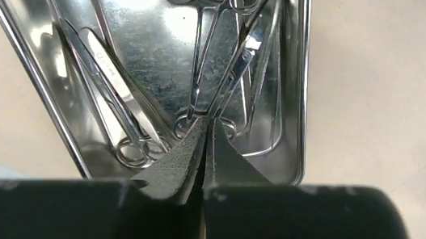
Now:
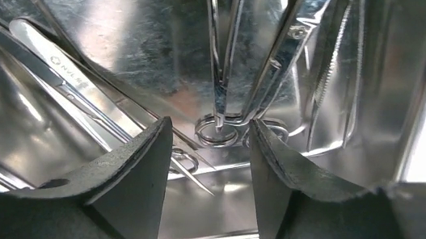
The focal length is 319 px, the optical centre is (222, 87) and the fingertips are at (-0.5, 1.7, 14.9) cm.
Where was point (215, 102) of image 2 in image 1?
[191, 98]
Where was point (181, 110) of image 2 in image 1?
[169, 102]
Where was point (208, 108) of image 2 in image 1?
[186, 103]
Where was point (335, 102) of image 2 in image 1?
[267, 109]
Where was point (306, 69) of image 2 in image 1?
[249, 82]
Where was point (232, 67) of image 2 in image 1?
[204, 74]
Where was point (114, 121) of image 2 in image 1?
[124, 105]
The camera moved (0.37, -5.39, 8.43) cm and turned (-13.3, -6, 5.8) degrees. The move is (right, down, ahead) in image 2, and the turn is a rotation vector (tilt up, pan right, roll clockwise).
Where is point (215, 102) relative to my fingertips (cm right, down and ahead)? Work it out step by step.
Same point in image 1: (191, 98)
Lens distortion: small
Without the rotation = (191, 98) rotated by (13.3, 6, -5.8) degrees = (222, 25)
Disparity in y = 25 - 102 = -77 px
Pixels from centre = 25 - 87 = -62 px
Depth = (focal length * move down - pixels from centre * move ahead) / disparity = (319 * (-5.39) - (-62) * 8.43) / (-77) = (-1719.41 - (-522.66)) / (-77) = -1196.75 / (-77) = 15.5 cm
Right of the camera = (x - centre x) * depth / focal length = (215 - 222) * 15.5 / 319 = -0.3 cm
Down from the camera = (y - centre y) * depth / focal length = (102 - 87) * 15.5 / 319 = 0.7 cm
Offset = (right, down, depth) - fingertips = (-0.3, 0.7, 15.5) - (-0.5, 1.7, 14.9) = (0.2, -1.0, 0.6) cm
Would the fingertips close on that exact spot? maybe
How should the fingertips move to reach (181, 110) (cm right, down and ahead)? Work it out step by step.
Same point in image 1: (169, 102)
Lens distortion: small
Without the rotation = (169, 102) rotated by (13.3, 6, -5.8) degrees = (200, 31)
Disparity in y = 31 - 110 = -79 px
Pixels from centre = 31 - 87 = -56 px
Depth = (focal length * move down - pixels from centre * move ahead) / disparity = (319 * (-5.39) - (-56) * 8.43) / (-79) = (-1719.41 - (-472.08)) / (-79) = -1247.33 / (-79) = 15.8 cm
Right of the camera = (x - centre x) * depth / focal length = (181 - 222) * 15.8 / 319 = -2.0 cm
Down from the camera = (y - centre y) * depth / focal length = (110 - 87) * 15.8 / 319 = 1.1 cm
Offset = (right, down, depth) - fingertips = (-2.0, 1.1, 15.8) - (-0.5, 1.7, 14.9) = (-1.5, -0.6, 0.9) cm
Would the fingertips close on that exact spot? maybe
